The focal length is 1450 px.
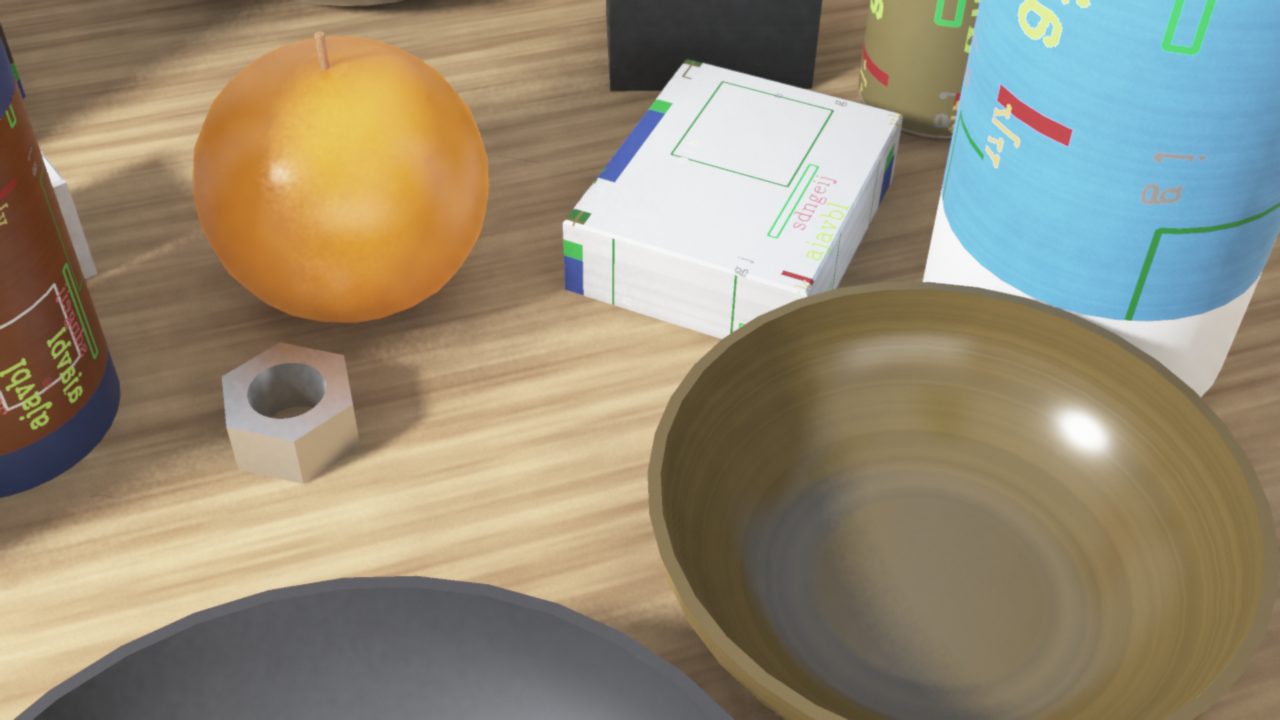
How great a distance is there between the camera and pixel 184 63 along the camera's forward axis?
1.688ft

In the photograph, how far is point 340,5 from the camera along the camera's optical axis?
0.528 metres

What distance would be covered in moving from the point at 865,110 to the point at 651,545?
16.6 centimetres

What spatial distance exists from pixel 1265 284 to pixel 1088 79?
0.148 m

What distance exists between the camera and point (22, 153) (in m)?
0.332

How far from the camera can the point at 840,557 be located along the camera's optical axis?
0.360 m

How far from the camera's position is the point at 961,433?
1.251ft

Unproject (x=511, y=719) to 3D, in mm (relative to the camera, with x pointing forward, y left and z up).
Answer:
(308, 27, -76)

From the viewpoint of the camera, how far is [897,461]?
1.248ft

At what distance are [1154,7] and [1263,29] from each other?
23 mm

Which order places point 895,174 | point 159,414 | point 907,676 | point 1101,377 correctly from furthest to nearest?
point 895,174 → point 159,414 → point 1101,377 → point 907,676

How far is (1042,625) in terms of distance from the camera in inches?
13.63

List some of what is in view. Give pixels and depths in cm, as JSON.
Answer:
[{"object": "box", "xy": [730, 200], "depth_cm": 42.1}, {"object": "bowl", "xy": [958, 514], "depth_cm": 37.0}]

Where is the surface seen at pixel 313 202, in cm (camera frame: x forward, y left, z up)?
(37.0, 8.3, 4.0)

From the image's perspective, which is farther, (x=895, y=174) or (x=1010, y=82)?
(x=895, y=174)

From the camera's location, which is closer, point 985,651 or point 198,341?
point 985,651

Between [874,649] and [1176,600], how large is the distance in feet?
0.231

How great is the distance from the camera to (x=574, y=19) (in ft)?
1.767
